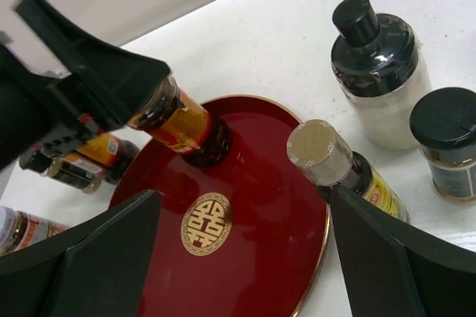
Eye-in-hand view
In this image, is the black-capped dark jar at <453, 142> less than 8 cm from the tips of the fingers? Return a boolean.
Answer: false
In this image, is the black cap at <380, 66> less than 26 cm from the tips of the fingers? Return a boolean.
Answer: true
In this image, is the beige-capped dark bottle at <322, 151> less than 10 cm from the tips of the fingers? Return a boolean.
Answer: true
